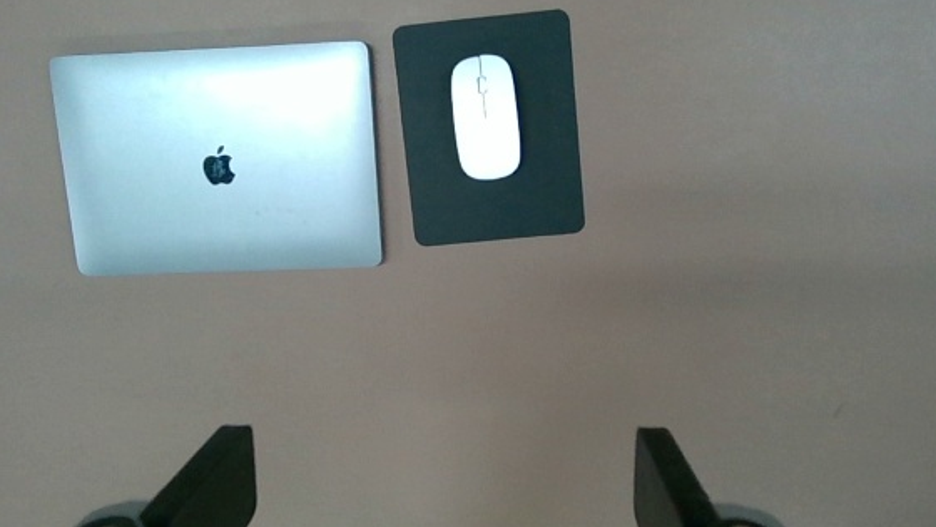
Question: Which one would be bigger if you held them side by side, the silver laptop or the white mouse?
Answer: The silver laptop

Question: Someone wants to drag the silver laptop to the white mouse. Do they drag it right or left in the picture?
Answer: Right

